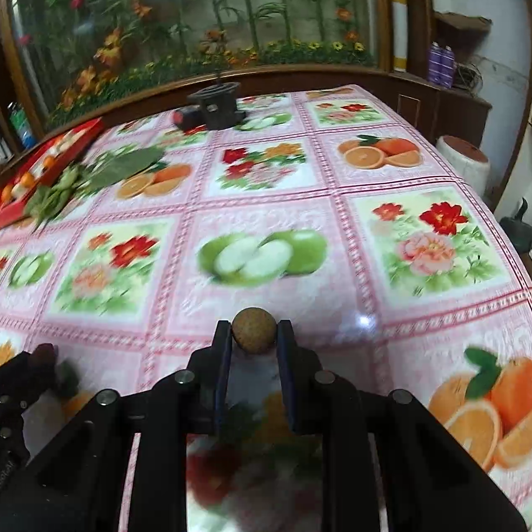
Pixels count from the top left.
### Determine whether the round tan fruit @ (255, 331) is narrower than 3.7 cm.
yes

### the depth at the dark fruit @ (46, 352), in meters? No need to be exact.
roughly 0.12 m

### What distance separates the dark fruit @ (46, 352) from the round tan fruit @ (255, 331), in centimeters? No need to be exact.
roughly 14 cm

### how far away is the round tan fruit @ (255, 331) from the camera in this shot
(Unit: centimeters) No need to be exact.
roughly 11 cm

